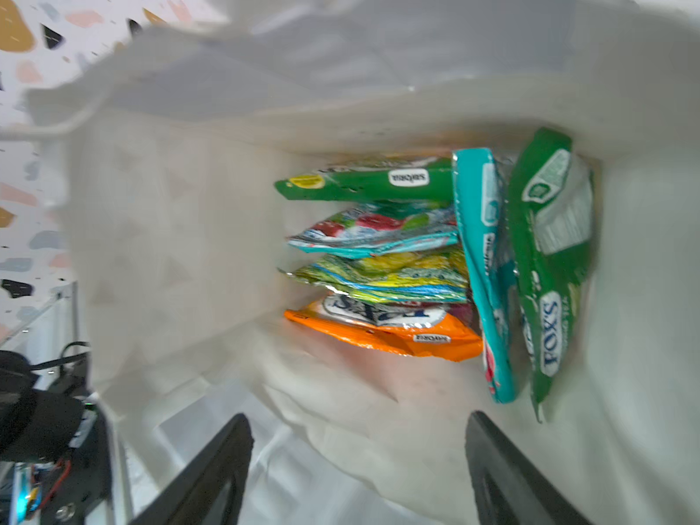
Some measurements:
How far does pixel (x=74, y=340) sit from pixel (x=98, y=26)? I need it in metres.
0.440m

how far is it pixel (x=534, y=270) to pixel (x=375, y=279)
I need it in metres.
0.096m

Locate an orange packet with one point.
(x=382, y=331)

